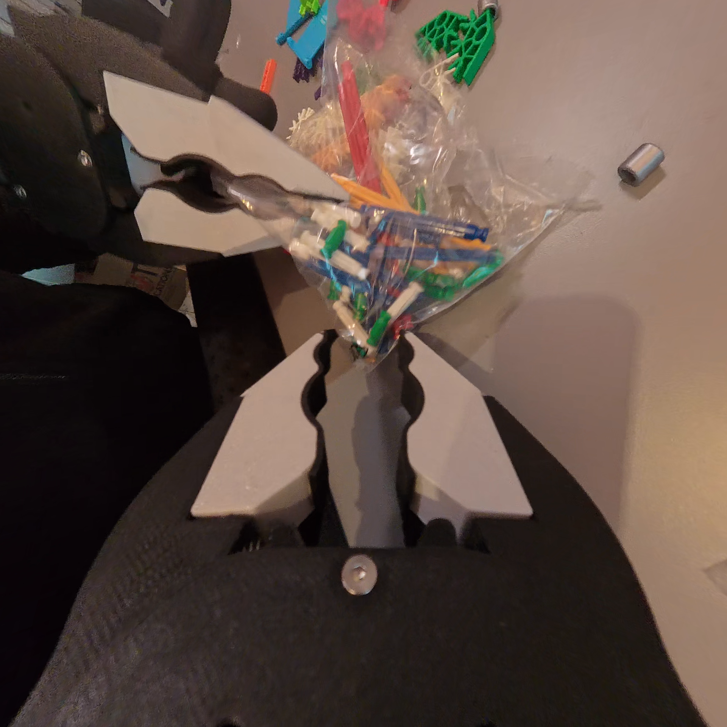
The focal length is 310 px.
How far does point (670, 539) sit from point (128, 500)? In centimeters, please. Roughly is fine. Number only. 28
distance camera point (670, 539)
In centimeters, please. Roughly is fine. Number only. 10
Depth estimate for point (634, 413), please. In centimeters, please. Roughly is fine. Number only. 11
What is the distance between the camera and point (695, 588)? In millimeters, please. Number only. 96
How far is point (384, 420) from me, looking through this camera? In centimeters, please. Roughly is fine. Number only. 18
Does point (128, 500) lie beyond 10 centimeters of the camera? yes
